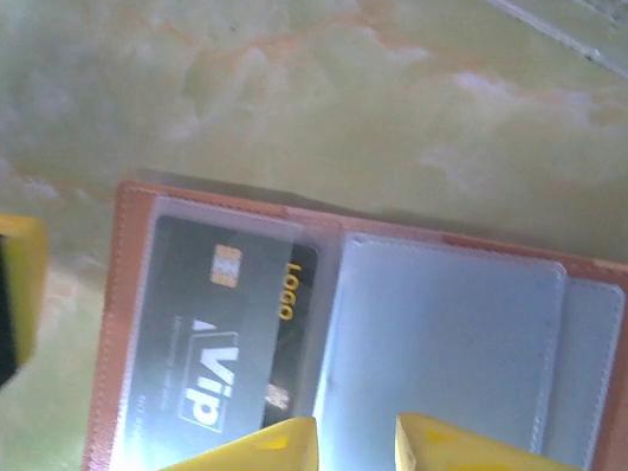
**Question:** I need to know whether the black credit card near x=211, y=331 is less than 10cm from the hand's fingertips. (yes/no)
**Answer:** yes

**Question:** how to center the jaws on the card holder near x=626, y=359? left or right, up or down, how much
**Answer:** right by 6cm and up by 1cm

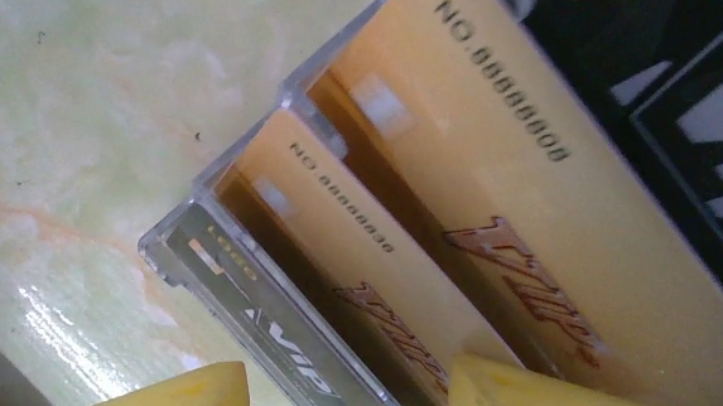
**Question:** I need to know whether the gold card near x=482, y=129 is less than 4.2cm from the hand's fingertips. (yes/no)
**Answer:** no

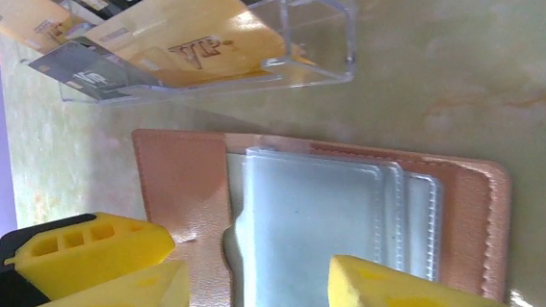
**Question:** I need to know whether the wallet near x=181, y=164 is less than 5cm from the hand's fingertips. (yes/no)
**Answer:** no

